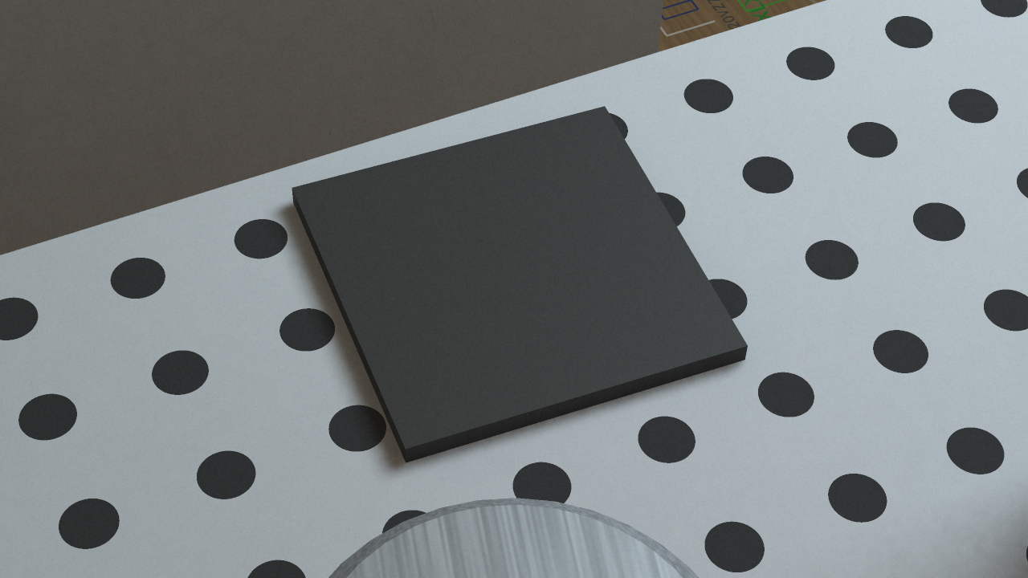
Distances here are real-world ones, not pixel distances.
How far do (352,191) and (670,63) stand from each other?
104 millimetres

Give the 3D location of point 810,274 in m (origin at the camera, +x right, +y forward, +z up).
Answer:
(0.076, 0.494, 0.004)

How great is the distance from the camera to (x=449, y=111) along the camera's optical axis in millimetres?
843

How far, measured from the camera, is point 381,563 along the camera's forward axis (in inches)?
12.08

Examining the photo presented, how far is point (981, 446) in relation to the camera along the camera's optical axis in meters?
0.460

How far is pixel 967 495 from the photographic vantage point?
17.76 inches

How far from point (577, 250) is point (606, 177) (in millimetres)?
27

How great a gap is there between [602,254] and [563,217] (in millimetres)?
16

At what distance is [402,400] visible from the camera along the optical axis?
458mm

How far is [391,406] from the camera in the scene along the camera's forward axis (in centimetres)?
45.6

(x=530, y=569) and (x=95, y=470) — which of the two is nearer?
(x=530, y=569)

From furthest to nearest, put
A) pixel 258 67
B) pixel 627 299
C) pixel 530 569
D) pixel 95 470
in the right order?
pixel 258 67 → pixel 627 299 → pixel 95 470 → pixel 530 569

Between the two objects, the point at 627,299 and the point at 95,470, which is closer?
the point at 95,470

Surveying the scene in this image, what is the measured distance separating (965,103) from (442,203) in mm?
152

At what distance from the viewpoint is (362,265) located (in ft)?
1.590

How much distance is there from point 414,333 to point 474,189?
0.051 meters

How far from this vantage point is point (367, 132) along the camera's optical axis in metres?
0.830

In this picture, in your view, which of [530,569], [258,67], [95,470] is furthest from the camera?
[258,67]

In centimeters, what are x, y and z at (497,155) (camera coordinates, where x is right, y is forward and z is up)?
(-0.4, 51.1, 3.6)

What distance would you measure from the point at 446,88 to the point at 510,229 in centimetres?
34.6

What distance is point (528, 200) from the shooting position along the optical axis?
501 mm

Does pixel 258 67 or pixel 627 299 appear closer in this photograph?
pixel 627 299

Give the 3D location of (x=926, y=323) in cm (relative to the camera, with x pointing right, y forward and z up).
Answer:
(10.4, 48.5, -0.9)
